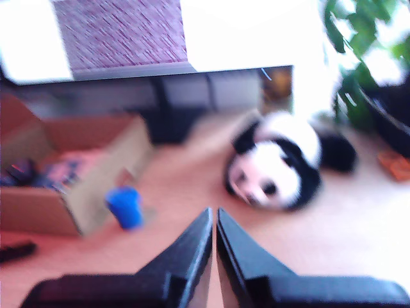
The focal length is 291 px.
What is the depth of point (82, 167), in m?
0.48
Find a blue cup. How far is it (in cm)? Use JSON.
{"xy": [125, 207], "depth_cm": 31.8}
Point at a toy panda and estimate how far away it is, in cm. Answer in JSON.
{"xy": [281, 167], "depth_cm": 31.2}
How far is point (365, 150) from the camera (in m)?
0.41
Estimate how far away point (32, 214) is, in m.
0.34
